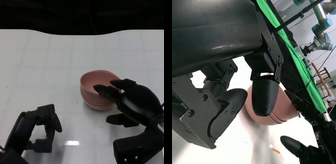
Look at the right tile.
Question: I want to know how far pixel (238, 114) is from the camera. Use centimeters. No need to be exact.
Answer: 29 centimeters

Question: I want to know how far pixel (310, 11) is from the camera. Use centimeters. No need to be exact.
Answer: 175 centimeters

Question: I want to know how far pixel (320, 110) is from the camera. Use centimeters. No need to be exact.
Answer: 117 centimeters

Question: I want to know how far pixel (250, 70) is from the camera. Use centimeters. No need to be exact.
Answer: 46 centimeters

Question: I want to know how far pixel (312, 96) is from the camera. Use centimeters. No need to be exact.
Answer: 111 centimeters

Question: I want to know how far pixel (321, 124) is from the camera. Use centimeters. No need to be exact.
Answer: 22 centimeters

